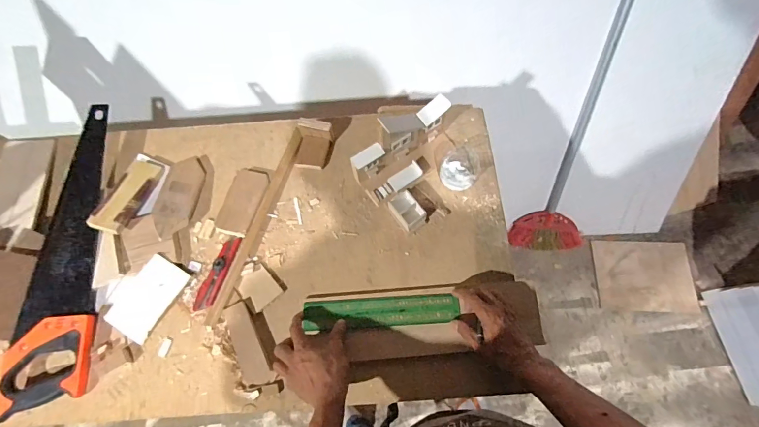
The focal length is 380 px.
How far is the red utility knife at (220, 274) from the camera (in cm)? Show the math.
Opposite edges: (233, 238), (198, 311)
Real size across the line of sight ≈ 13.8 cm
Apparent size = √((233 - 198)² + (311 - 238)²) = 81 px
Distance from the camera = focal length · real size / apparent size = 380 · 13.8 / 81 = 64.7 cm
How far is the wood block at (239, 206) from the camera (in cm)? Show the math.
Opposite edges: (257, 168), (227, 234)
Real size across the line of sight ≈ 13.2 cm
Apparent size = √((257 - 227)² + (234 - 168)²) = 72 px
Distance from the camera = focal length · real size / apparent size = 380 · 13.2 / 72 = 69.7 cm
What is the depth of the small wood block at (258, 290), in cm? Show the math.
Opposite edges: (246, 264), (275, 299)
Real size across the line of sight ≈ 7.6 cm
Apparent size = √((275 - 246)² + (299 - 264)²) = 45 px
Distance from the camera = focal length · real size / apparent size = 380 · 7.6 / 45 = 64.2 cm
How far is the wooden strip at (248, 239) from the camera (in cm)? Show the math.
Opposite edges: (301, 132), (209, 325)
Real size across the line of sight ≈ 38.4 cm
Apparent size = √((301 - 209)² + (325 - 132)²) = 214 px
Distance from the camera = focal length · real size / apparent size = 380 · 38.4 / 214 = 68.2 cm
